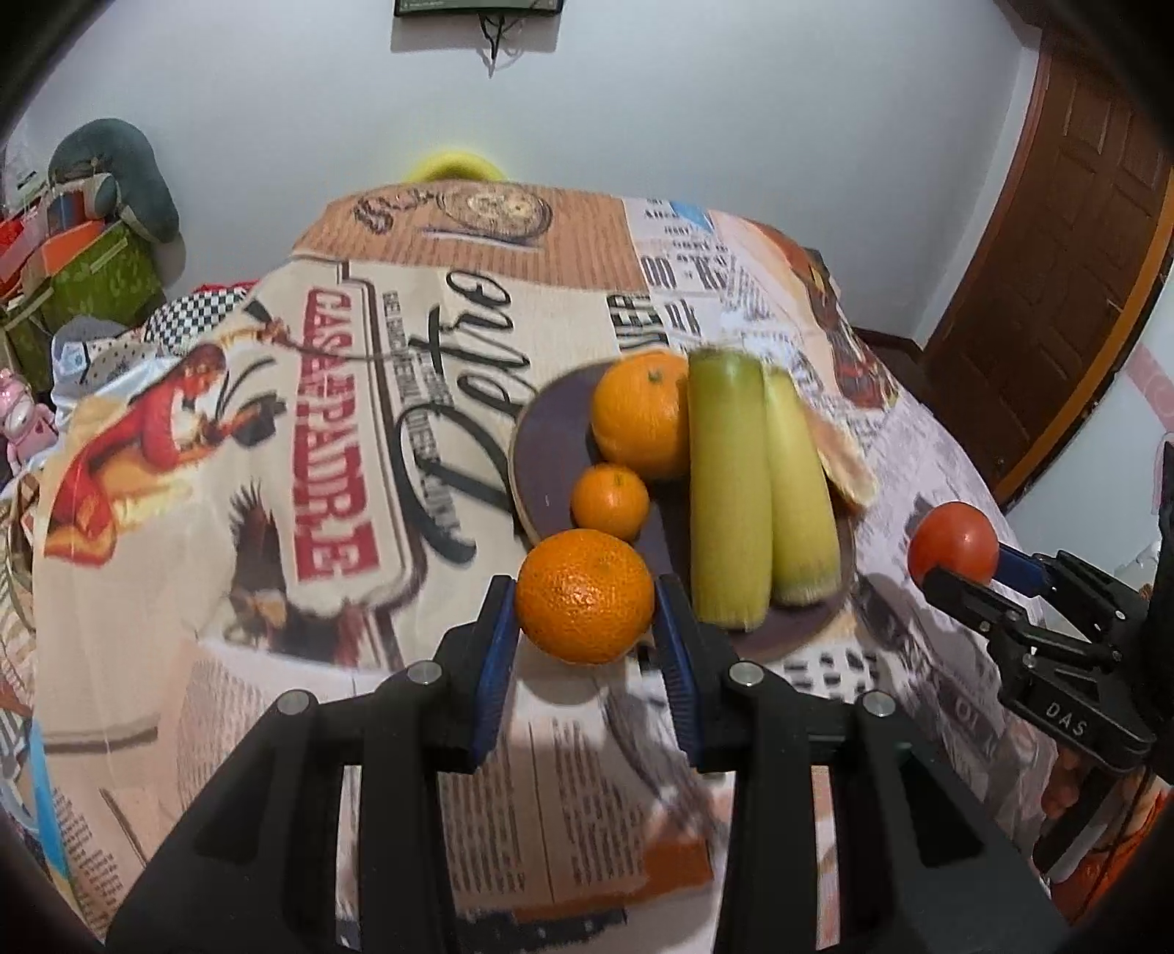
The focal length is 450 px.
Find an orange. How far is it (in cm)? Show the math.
Position in the image: (585, 588)
Opposite edges: (515, 596), (653, 596)
Span in the image = 653 - 515 = 138 px
Physical span ≈ 3.6 cm
Distance from the camera = focal length · physical span / span in the image = 450 · 3.6 / 138 = 11.7 cm
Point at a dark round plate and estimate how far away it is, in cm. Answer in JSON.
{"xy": [552, 448], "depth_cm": 22.1}
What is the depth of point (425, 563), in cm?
18.1
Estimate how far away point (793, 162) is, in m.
1.073
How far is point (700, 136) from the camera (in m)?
0.996
